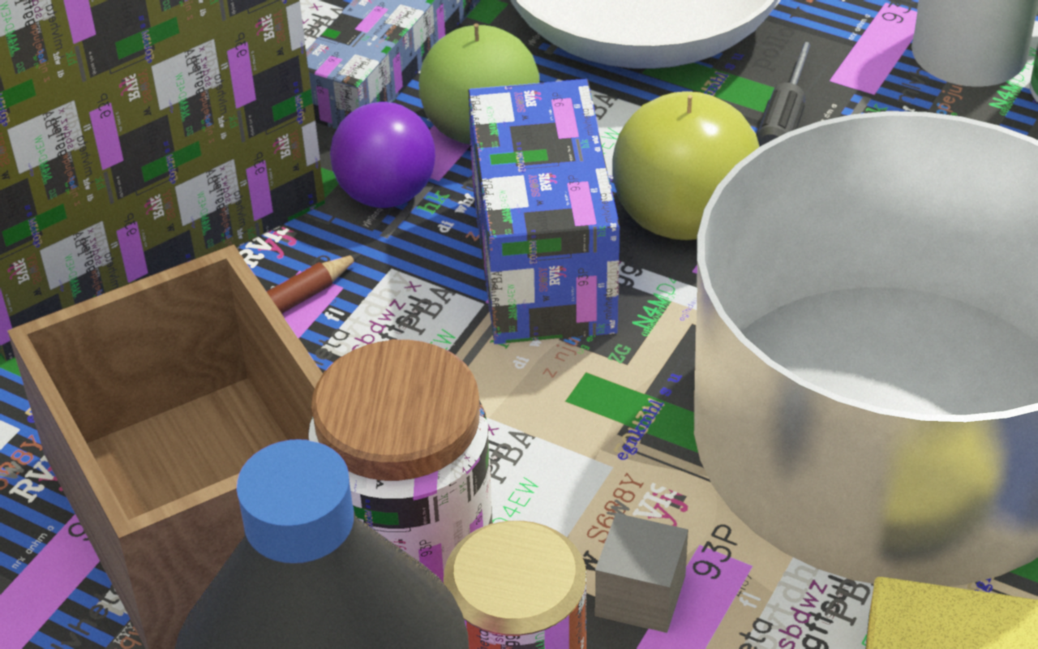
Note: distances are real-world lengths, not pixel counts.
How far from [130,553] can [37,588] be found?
103mm

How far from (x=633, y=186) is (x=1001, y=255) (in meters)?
0.19

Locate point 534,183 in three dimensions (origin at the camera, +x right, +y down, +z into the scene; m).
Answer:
(0.008, -0.070, 0.964)

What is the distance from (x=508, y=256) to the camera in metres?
0.95

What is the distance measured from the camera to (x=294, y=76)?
100.2 centimetres

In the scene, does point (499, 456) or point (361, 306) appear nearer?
point (499, 456)

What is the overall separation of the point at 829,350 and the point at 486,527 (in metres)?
0.30

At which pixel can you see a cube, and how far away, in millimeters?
(641,572), 844 millimeters

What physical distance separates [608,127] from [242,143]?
222mm

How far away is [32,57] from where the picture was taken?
2.932 feet

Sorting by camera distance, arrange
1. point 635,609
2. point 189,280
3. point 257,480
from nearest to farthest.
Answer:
point 257,480, point 635,609, point 189,280

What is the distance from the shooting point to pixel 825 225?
97.4cm

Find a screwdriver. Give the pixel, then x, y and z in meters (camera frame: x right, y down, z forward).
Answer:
(783,106), at (0.148, -0.122, 1.090)

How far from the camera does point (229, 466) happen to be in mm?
933

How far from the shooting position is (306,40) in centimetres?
117.8

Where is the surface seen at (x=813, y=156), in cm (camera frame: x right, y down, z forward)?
(14.2, -8.1, 93.9)

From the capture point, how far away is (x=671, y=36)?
1165mm

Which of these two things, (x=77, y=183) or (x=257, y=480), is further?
(x=77, y=183)

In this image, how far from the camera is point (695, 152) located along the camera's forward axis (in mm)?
992
